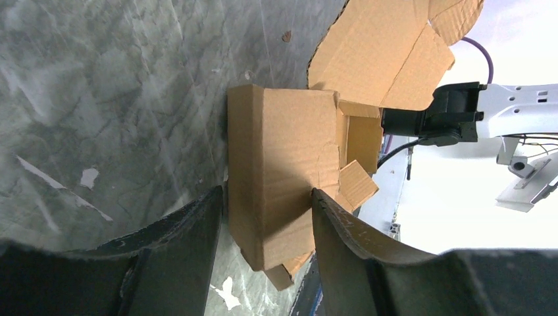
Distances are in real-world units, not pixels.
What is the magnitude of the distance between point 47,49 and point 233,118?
82 millimetres

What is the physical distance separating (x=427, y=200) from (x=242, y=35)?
1179mm

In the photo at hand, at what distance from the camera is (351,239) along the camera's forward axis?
3.19 inches

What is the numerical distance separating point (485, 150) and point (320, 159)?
109.7 cm

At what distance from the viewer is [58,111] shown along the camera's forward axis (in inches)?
3.94

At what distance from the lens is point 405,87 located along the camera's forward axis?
9.71 inches

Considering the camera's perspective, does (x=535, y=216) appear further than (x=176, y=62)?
Yes

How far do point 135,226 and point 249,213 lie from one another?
0.054m

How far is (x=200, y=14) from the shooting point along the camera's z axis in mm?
148

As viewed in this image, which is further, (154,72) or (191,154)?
(191,154)

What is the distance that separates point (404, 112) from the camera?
0.450 m

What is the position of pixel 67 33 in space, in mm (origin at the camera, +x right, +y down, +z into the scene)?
(-75, -45, 99)

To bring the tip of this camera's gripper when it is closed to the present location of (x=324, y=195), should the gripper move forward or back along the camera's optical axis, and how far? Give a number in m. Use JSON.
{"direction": "back", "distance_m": 0.020}

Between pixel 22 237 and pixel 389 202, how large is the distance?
2.529 ft

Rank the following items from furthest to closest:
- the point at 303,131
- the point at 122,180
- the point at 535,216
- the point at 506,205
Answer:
the point at 535,216
the point at 506,205
the point at 303,131
the point at 122,180

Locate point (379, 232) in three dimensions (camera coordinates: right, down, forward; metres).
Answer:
(0.032, 0.023, 0.089)

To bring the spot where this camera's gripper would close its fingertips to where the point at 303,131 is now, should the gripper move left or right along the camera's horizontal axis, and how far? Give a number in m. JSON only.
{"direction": "right", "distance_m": 0.019}

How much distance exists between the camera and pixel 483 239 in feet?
3.471

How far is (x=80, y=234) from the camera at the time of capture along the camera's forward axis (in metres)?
0.112

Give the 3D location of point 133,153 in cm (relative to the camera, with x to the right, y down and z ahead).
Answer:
(-6.5, -0.3, 12.6)

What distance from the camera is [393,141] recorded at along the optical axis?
0.614m

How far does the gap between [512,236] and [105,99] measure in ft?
4.279

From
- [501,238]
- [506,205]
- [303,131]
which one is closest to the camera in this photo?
[303,131]

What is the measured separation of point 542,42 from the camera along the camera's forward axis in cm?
56.0

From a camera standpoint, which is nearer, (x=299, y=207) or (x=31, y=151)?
(x=31, y=151)

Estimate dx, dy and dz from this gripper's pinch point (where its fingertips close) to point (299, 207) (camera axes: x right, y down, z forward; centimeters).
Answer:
(1.7, 0.8, 0.3)

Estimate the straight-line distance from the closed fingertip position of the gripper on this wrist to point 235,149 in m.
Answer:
0.029
